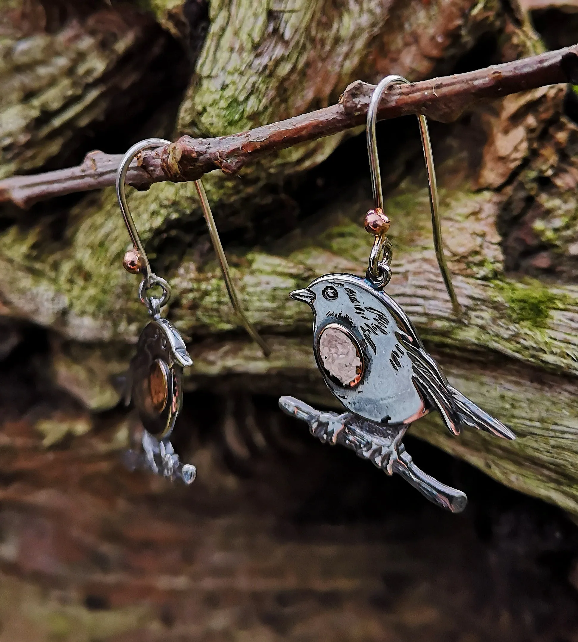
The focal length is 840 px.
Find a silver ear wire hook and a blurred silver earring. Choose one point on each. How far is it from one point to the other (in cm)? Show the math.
Silver ear wire hook: pixel (430, 184), depth ≈ 7.3 cm
Blurred silver earring: pixel (162, 341), depth ≈ 7.9 cm
Gap in the image plane ≈ 2.8 cm
Depth gap = 7.9 - 7.3 = 0.6 cm
Total distance = sqrt(gap in the image plane^2 + depth gap^2) = sqrt(2.8^2 + 0.6^2) = 2.9 cm
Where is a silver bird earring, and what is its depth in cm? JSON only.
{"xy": [381, 352], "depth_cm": 7.0}
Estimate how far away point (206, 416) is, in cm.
10.5
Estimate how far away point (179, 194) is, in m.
0.089
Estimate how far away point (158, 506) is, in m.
0.104
